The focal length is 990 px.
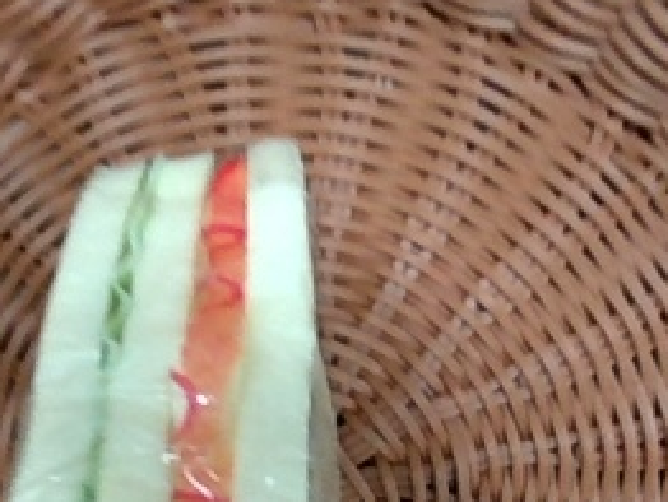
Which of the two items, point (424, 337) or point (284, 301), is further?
point (424, 337)

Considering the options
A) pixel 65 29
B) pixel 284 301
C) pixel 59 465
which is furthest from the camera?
pixel 65 29

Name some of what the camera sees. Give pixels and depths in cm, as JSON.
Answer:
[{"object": "basket", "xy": [653, 350], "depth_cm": 22.8}]

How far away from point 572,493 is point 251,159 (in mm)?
106

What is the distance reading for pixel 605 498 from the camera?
0.228 metres

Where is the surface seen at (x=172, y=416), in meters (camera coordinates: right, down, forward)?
(-0.027, 0.028, 0.162)

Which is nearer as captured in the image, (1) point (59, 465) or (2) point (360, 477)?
(1) point (59, 465)

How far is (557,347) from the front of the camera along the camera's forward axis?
0.745ft

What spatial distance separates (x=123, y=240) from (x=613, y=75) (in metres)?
0.109

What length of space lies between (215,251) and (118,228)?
0.021 m

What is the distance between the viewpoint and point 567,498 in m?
0.228

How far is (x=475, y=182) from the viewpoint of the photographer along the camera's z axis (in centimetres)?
22.5

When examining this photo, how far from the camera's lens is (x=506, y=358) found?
0.229 meters

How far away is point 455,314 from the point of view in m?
0.228

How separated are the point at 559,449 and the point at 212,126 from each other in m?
0.108

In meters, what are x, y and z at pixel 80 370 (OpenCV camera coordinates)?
(-0.044, 0.021, 0.169)

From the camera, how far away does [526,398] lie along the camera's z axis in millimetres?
229

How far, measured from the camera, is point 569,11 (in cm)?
21.2
